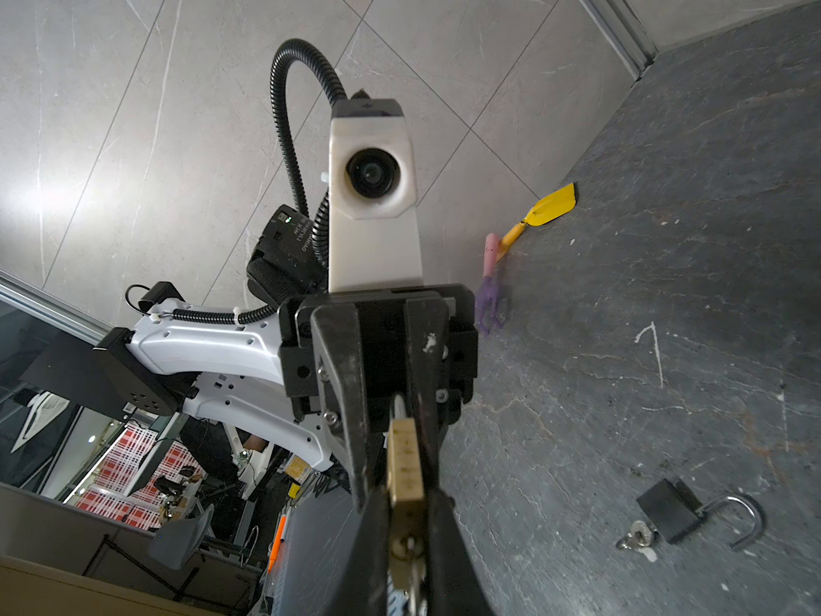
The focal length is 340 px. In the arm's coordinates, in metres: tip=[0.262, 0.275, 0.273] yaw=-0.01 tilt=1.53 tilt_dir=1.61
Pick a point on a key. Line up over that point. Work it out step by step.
Key: pixel (414, 576)
Where the gripper would land: below the picture
Offset right in the picture ~ 0.001 m
Offset up in the picture ~ -0.016 m, ignoring height (the point only appears above the landing spot because of the viewpoint)
Picture right, in the arm's axes = (cos(yaw), sin(yaw)) = (cos(-0.01), sin(-0.01)) = (1.000, -0.010)
Picture up, in the arm's axes = (-sin(yaw), cos(yaw)) = (0.010, 1.000)
Move = offset right * picture right + offset up * picture up = 0.001 * (1.000, -0.010) + (-0.016) * (0.010, 1.000) = (0.001, -0.016) m
Target = tip + move = (0.262, 0.275) + (0.001, -0.016) = (0.263, 0.259) m
Length of the move = sqrt(0.001**2 + (-0.016)**2) = 0.016 m
Lined up to begin with (within 0.02 m)? 0.016 < 0.02, so yes
